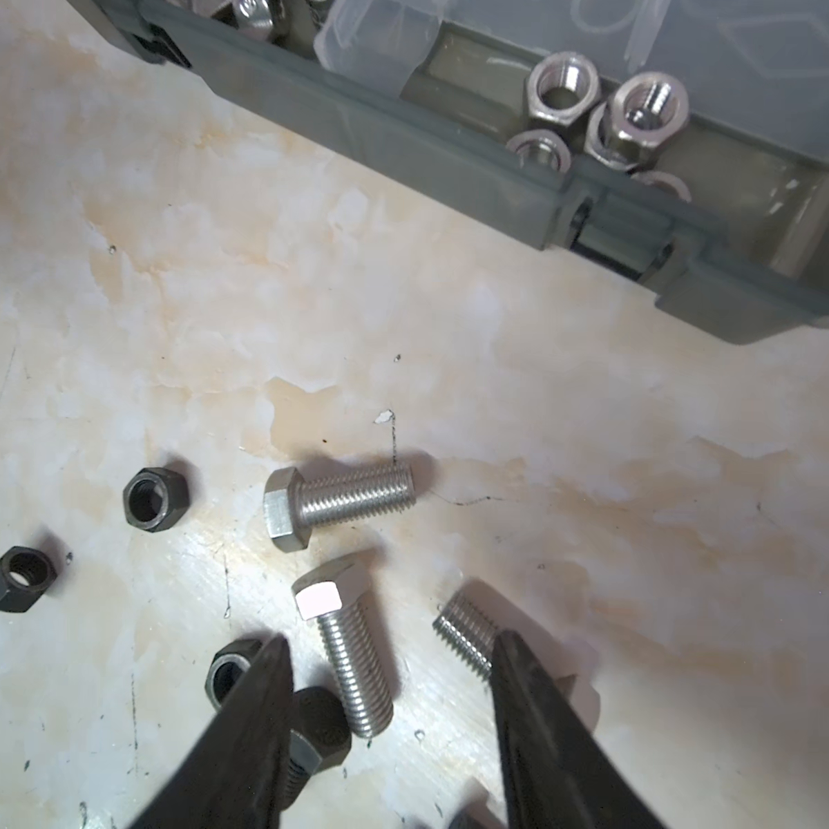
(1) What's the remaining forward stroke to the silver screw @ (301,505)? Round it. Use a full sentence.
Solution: Projected onto the approach axis, the distance from the fingertips to the silver screw @ (301,505) comes to 6 centimeters.
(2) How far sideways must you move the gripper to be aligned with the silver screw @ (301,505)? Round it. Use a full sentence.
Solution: The lateral move that lines the hand up with the silver screw @ (301,505) is 3 centimeters to the left.
